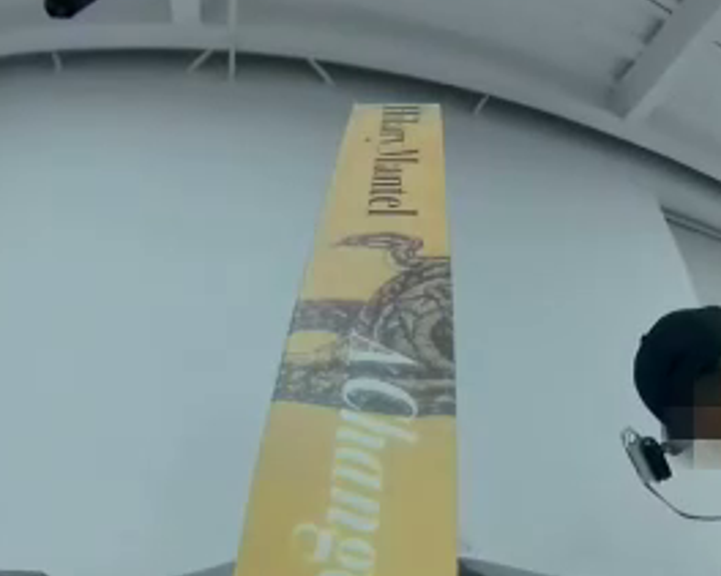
Operator: does the point at column 476, row 348 sit closer to the lens than the point at column 522, row 525 does
Write 1 for yes and 0 for no.
Robot: 0
Operator: Let me know the depth of the point at column 675, row 55. Measure in metres.
Robot: It's about 1.47 meters away.
Operator: How far does the point at column 528, row 72 lie from the point of view of this shot? Measure in metres.
Robot: Depth: 1.76 meters.
Operator: What's the distance from my viewpoint to the point at column 473, row 96? Measure in metres.
Robot: Its depth is about 1.88 meters.
